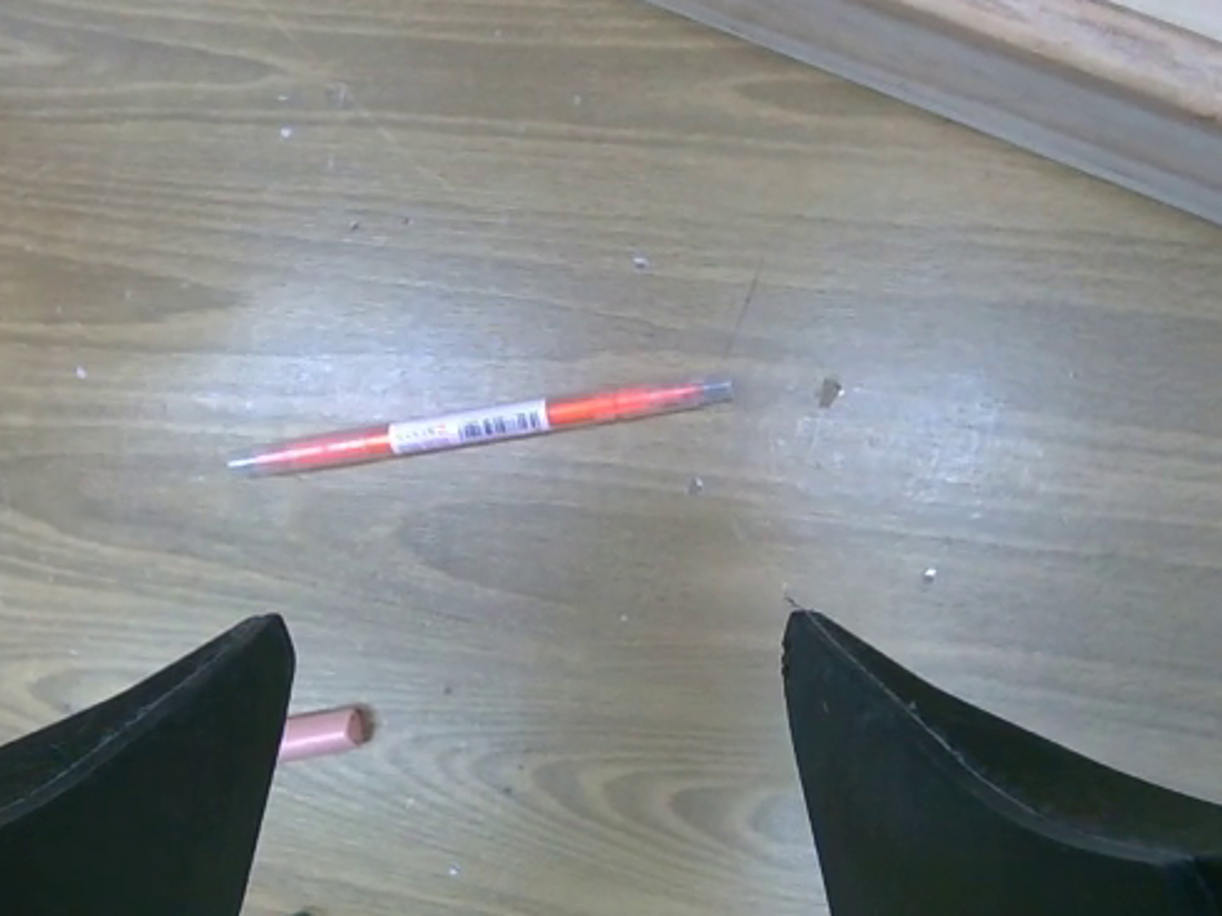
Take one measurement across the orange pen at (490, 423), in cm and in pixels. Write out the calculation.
Actual span ≈ 15.9 cm
Edge pixels: (230, 466), (731, 385)
Span in pixels = √((731 - 230)² + (466 - 385)²) = 508 px
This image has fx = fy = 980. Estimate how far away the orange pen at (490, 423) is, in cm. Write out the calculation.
Distance from the camera = focal length × actual span / span in pixels = 980 × 15.9 / 508 = 30.7 cm
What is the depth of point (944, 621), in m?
0.278
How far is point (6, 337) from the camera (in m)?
0.324
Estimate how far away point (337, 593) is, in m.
0.307
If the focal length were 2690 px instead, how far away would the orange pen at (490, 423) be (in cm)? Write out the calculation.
Distance from the camera = focal length × actual span / span in pixels = 2690 × 15.9 / 508 = 84.2 cm
